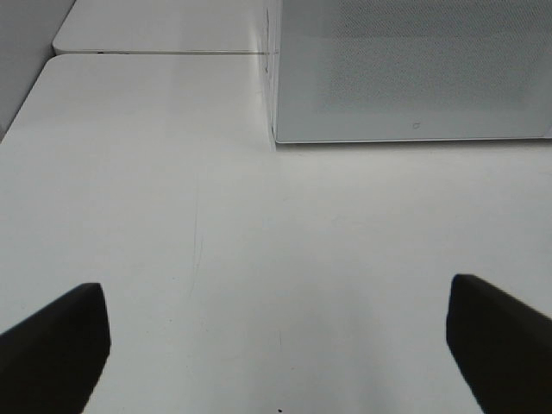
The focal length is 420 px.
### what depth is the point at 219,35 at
Around 73.6 centimeters.

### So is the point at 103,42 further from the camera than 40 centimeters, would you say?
Yes.

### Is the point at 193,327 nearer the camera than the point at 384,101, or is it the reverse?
That's the point at 193,327.

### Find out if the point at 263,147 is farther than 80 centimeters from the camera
No.

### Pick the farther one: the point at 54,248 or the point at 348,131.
The point at 348,131 is more distant.

